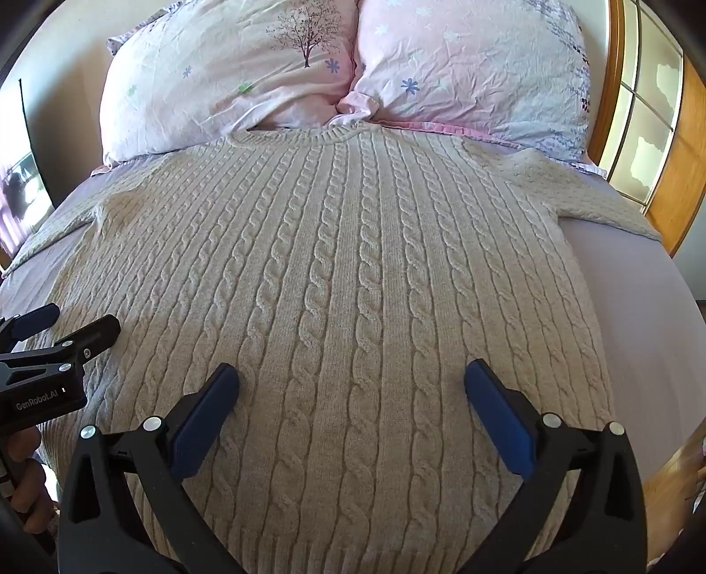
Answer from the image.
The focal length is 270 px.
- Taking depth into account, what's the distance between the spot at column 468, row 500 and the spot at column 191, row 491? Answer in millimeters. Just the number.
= 113
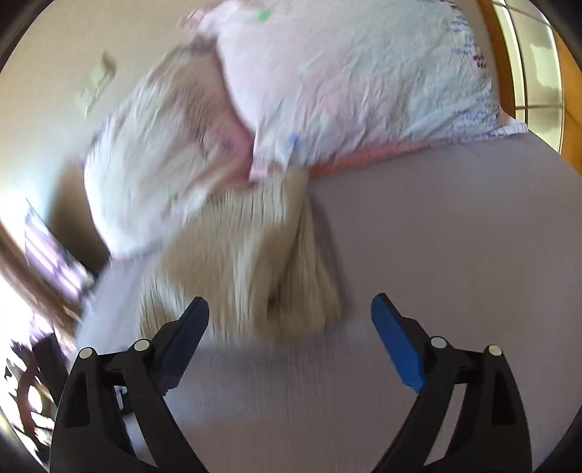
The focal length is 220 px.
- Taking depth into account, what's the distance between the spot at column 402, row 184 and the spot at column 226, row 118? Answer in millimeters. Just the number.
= 296
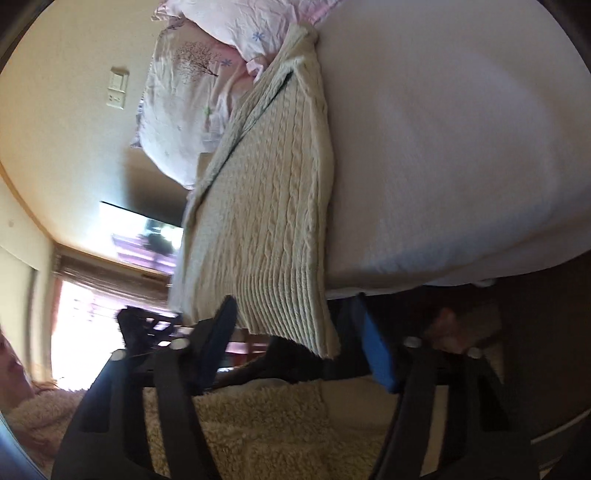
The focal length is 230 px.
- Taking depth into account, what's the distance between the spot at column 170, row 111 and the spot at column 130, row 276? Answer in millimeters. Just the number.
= 3377
